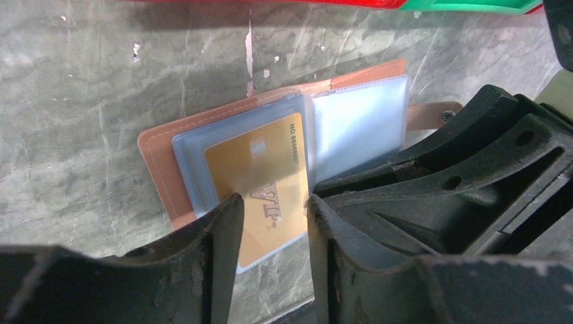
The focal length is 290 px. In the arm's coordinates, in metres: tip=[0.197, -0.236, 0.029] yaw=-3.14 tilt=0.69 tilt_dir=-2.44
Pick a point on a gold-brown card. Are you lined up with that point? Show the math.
Gold-brown card: pixel (257, 161)
Spot straight below the gripper: (261, 186)
Offset right in the picture: about -0.002 m
Offset up in the picture: about 0.015 m
Picture right, in the arm's axes = (cos(yaw), sin(yaw)) = (cos(-3.14), sin(-3.14)) = (-1.000, -0.002)
Picture up, in the arm's axes = (-sin(yaw), cos(yaw)) = (0.002, -1.000)
Move = offset right * picture right + offset up * picture up = -0.002 * (-1.000, -0.002) + 0.015 * (0.002, -1.000) = (0.002, -0.015) m
Goal = tip + move = (0.197, -0.236) + (0.002, -0.015) = (0.199, -0.251) m
Length of the move = sqrt(0.002^2 + (-0.015)^2) = 0.015 m
Lined up (within 0.02 m)? 0.015 < 0.02, so yes
